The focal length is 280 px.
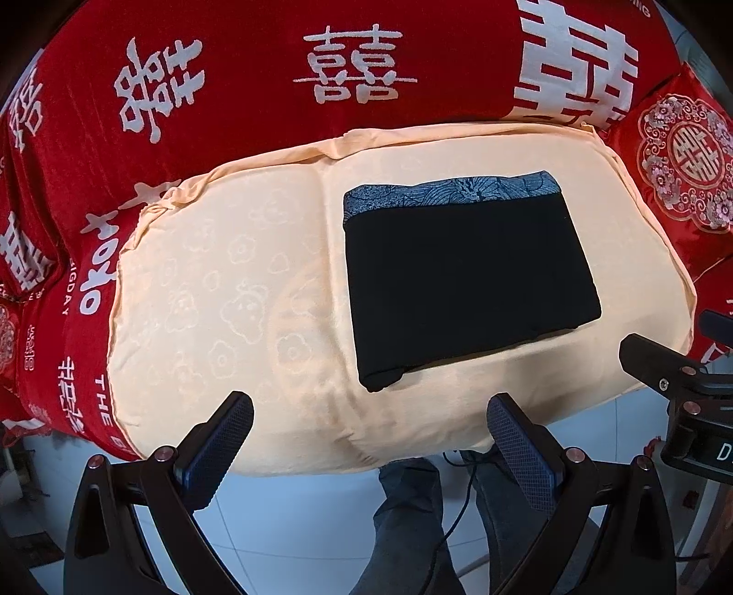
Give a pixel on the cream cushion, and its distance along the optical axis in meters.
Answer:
[219, 284], 0.368 meters

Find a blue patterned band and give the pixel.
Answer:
[449,192]

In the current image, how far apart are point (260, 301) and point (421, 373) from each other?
225 millimetres

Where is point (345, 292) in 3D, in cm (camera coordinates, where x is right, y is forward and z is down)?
(-3.1, 37.2, -2.6)

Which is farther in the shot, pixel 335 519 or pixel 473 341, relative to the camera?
pixel 335 519

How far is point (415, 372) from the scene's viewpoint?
1.053 feet

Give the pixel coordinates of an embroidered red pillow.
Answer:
(683, 169)

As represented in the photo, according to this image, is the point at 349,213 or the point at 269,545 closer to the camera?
the point at 349,213

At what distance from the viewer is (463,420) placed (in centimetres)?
31.5

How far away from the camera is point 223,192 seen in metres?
0.419

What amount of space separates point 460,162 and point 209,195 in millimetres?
436

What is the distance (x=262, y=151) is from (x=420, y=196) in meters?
0.318

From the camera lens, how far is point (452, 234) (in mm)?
271

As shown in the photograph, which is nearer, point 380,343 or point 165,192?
point 380,343

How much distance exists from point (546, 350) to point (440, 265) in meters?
0.186

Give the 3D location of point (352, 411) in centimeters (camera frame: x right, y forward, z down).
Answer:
(-2.1, 33.1, 12.2)

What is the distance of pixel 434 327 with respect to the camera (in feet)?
0.843

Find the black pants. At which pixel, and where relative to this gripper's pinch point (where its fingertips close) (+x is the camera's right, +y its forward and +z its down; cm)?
[467,278], offset (9.5, 13.0, -6.7)

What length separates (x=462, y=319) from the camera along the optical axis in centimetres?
25.5

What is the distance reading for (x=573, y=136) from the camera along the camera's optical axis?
0.377 meters

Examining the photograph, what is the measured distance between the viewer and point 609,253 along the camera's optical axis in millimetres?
317
